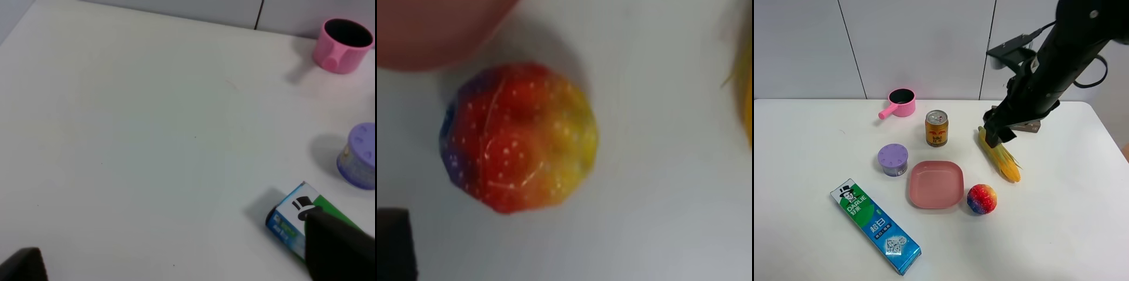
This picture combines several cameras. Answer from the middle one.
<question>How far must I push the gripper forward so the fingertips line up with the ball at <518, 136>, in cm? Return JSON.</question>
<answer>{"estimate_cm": 13.0}</answer>
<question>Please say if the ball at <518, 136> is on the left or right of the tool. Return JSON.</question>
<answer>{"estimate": "left"}</answer>
